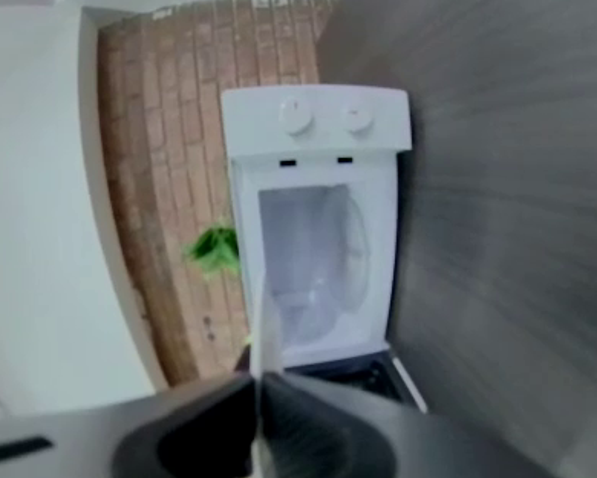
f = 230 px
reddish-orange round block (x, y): reddish-orange round block not found
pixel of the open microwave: column 316, row 245
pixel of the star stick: no star stick visible
